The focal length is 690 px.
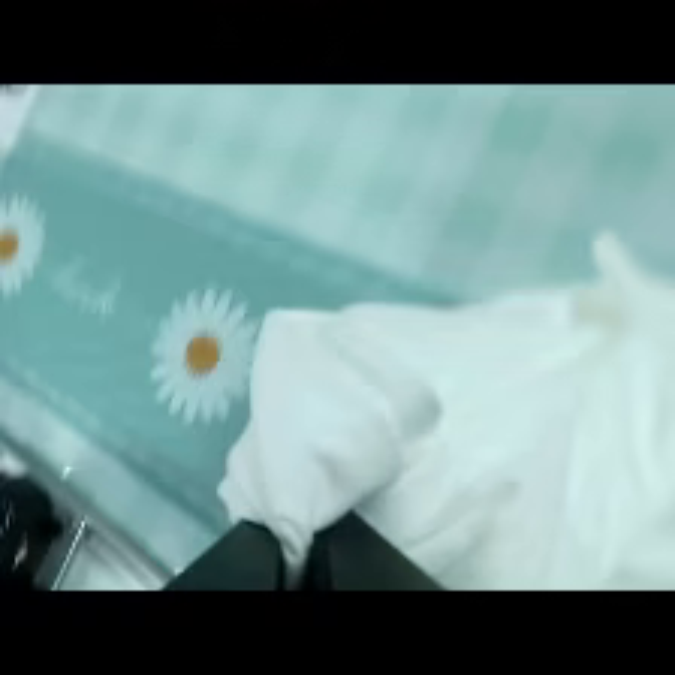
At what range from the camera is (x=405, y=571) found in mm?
139
